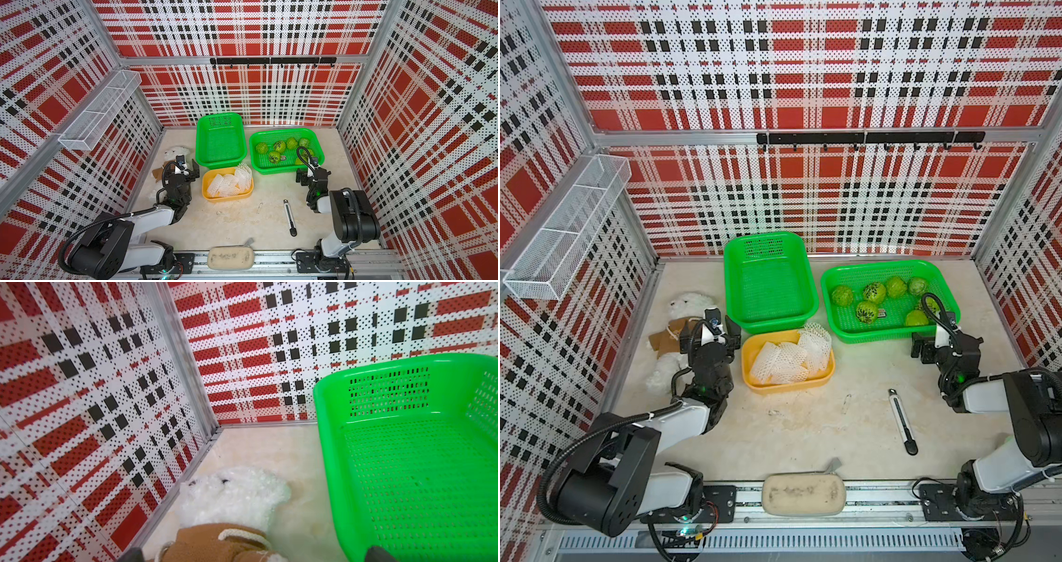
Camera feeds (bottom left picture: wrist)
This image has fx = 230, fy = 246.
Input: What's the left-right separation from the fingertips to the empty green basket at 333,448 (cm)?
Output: 9.1 cm right
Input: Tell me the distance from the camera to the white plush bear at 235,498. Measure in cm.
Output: 25.2 cm
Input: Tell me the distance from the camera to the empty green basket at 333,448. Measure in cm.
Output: 26.1 cm
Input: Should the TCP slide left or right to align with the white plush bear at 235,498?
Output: left
